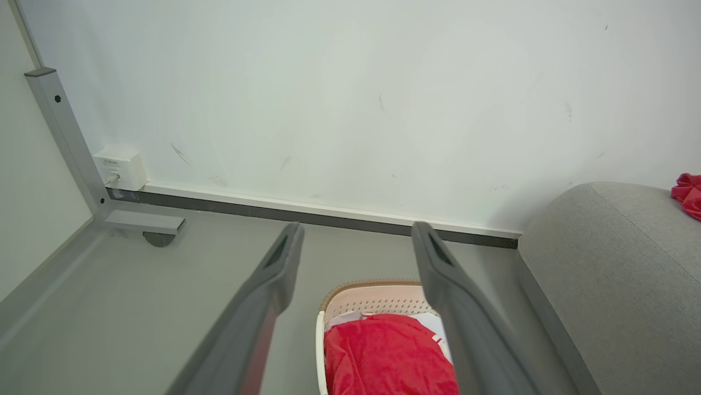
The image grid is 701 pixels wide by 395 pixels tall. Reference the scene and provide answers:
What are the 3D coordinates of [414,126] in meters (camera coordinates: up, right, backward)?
(0.194, 0.149, -0.623)

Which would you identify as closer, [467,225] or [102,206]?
[102,206]

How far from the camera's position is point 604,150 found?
654 millimetres

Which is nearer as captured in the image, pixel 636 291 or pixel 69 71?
pixel 636 291

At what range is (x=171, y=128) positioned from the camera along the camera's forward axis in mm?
625

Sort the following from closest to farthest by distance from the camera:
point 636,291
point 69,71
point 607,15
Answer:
point 636,291 → point 607,15 → point 69,71

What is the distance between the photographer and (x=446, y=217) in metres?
0.792

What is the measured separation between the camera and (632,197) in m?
0.497

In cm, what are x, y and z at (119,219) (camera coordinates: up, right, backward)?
(-2.2, -53.2, -59.6)

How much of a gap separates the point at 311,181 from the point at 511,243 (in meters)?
0.656

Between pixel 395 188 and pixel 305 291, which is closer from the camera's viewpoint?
pixel 305 291

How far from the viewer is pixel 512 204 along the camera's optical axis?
2.505 ft

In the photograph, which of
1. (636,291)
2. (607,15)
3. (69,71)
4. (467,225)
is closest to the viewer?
(636,291)

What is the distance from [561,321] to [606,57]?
1.833ft

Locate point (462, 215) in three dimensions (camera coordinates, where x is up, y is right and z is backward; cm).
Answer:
(-1.7, 32.9, -78.7)

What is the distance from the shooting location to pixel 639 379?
0.376 meters

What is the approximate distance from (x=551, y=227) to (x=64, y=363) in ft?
3.264

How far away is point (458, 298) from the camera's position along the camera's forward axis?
70 mm

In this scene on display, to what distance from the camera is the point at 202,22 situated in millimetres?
499

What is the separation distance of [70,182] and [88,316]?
0.873ft

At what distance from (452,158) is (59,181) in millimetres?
839

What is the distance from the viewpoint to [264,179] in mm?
711

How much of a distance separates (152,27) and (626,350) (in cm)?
102.3
